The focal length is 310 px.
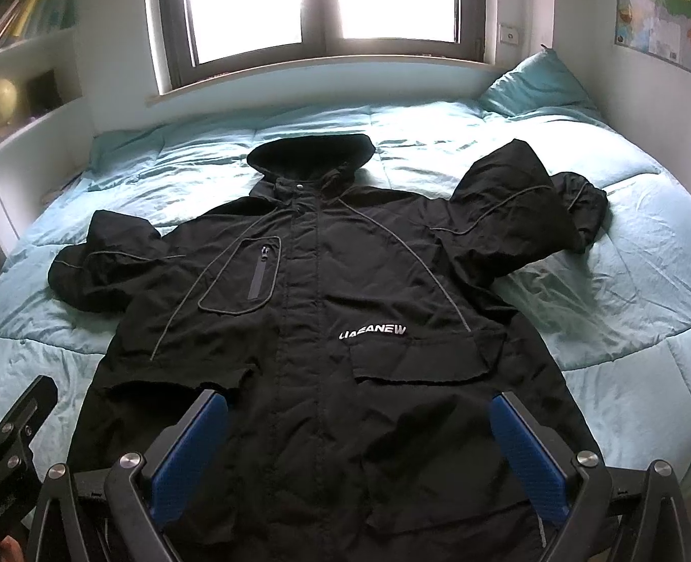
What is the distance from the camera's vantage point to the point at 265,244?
0.45m

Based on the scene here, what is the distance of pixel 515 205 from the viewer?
36.7 centimetres

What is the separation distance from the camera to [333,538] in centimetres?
16.6

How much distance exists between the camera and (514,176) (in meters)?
0.38

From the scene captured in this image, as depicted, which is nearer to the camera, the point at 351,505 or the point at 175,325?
the point at 351,505

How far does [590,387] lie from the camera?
0.26 m

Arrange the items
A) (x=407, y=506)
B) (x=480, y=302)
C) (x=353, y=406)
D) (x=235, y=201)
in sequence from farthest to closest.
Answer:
(x=235, y=201) > (x=480, y=302) > (x=353, y=406) > (x=407, y=506)

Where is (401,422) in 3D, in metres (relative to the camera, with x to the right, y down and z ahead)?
(0.046, 0.116, 0.237)

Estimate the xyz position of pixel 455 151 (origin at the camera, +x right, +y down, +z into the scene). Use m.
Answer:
(0.280, -0.339, 0.726)

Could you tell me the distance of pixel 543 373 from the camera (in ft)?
0.85

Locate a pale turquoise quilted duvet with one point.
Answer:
[642, 279]

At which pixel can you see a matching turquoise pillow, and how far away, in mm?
[534, 84], 709 mm

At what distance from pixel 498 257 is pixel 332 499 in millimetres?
315

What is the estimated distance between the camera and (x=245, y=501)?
19.2cm

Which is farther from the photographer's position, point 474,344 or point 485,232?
point 485,232

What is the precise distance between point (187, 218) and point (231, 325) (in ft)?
1.22

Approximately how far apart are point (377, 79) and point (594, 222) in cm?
86.0

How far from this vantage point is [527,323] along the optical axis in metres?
0.30

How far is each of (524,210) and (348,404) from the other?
0.33 meters
